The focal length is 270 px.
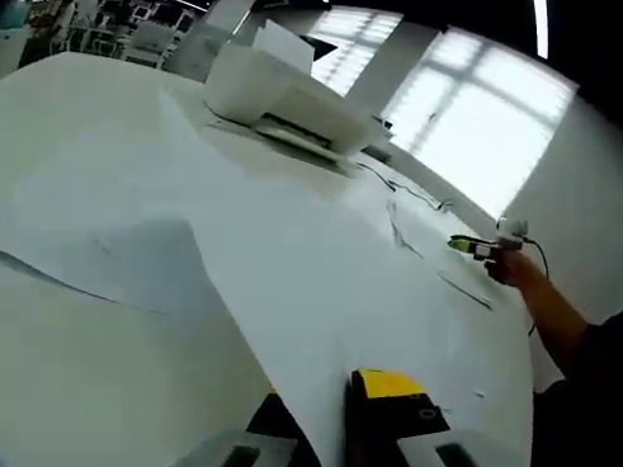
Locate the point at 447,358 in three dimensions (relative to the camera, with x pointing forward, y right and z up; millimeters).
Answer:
(185, 111, -105)

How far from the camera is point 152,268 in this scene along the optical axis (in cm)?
12.1

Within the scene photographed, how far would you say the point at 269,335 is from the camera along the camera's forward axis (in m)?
0.127

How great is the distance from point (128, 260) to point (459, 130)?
2824 mm

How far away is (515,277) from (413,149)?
2.403 metres

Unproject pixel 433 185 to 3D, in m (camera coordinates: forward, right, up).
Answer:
(2.411, 1.187, 0.481)

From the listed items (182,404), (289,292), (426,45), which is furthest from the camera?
(426,45)

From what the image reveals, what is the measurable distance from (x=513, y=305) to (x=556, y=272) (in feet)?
6.421

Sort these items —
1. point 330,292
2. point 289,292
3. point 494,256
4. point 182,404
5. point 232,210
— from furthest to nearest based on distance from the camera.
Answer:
1. point 494,256
2. point 232,210
3. point 330,292
4. point 289,292
5. point 182,404

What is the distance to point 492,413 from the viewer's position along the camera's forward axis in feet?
0.462

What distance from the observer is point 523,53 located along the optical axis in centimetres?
165.8

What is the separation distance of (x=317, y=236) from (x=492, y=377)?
226mm

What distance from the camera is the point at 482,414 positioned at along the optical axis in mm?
137

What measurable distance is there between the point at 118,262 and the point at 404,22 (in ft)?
12.859

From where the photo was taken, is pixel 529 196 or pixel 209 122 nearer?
pixel 209 122

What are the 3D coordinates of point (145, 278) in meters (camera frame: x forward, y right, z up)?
(0.114, -0.084, -0.021)

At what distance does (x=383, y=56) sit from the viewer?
2758mm

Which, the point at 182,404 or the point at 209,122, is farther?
the point at 209,122

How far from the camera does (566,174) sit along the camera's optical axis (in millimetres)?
1514

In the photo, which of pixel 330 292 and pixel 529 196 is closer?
pixel 330 292

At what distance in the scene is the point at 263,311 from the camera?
0.453ft

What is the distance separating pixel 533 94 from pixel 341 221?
2846 millimetres

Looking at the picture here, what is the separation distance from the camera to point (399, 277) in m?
0.275
